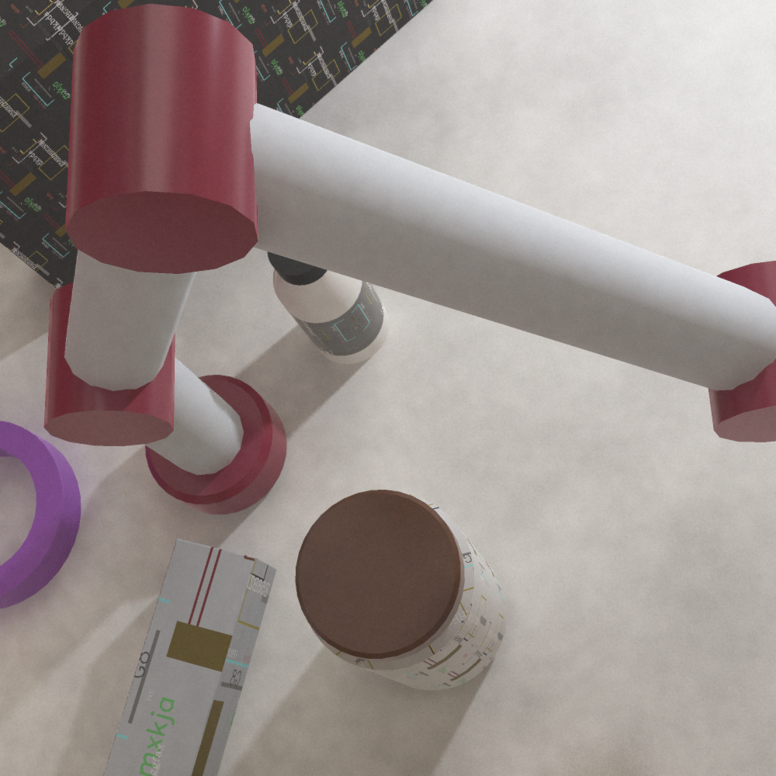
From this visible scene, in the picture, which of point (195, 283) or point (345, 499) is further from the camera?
point (195, 283)

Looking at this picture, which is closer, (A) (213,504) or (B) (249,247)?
(B) (249,247)

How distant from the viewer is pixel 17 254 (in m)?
0.68

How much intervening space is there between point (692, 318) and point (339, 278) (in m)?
0.22

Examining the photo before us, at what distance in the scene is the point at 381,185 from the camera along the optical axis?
39.4 cm

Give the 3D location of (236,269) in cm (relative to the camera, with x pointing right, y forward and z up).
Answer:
(-9.2, 74.5, 7.2)

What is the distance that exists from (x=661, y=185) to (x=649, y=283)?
0.27 meters

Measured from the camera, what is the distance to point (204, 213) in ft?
1.17

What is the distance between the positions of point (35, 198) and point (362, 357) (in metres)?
0.20

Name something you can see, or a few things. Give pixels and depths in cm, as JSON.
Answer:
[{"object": "jar", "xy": [400, 590], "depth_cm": 51.8}]

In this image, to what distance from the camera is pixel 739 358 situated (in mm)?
483

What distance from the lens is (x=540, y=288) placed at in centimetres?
43.0

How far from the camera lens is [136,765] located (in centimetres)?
62.5

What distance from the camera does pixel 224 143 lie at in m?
0.36

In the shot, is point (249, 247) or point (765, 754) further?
point (765, 754)

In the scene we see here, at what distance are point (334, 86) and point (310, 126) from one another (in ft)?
1.28

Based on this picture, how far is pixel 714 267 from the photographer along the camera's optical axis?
682mm

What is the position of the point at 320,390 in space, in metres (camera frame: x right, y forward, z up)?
(-0.039, 0.709, -0.002)
